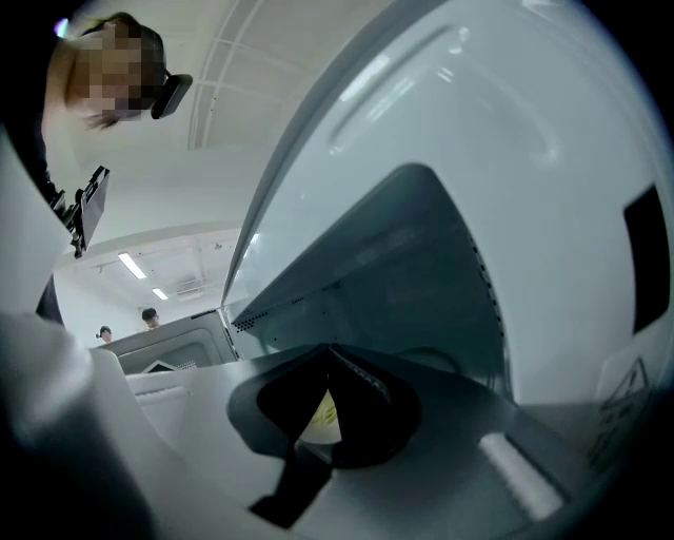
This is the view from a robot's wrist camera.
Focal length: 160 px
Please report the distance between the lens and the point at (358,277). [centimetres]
33.5

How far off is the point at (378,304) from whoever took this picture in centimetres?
31.7

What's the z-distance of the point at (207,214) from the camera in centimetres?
146.0

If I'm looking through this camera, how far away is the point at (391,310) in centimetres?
29.8

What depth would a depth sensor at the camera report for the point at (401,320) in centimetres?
28.4

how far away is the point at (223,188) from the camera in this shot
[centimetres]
165.1

